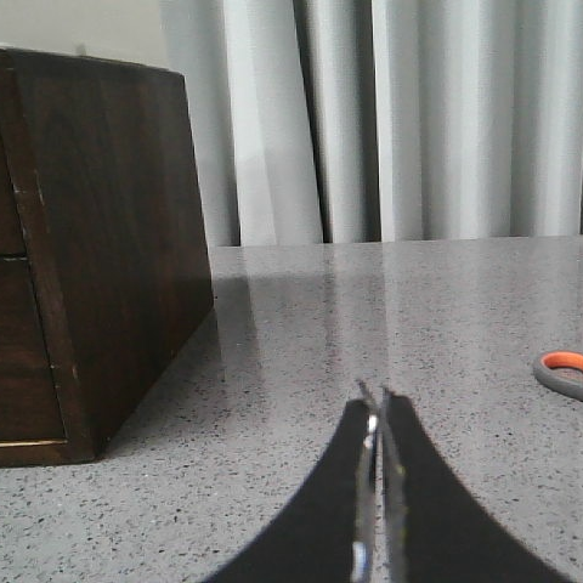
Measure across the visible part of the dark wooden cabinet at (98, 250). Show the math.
Real size: about 21.9 cm
Edges: (98, 58), (98, 457)
Apparent size = 457 - 58 = 399 px
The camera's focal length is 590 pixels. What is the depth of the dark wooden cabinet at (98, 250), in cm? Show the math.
Depth = focal length * real size / apparent size = 590 * 21.9 / 399 = 32.4 cm
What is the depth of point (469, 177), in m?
0.75
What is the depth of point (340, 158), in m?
0.74
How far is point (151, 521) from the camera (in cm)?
27.1
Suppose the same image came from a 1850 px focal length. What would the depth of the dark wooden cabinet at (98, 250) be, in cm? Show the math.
Depth = focal length * real size / apparent size = 1850 * 21.9 / 399 = 101.5 cm
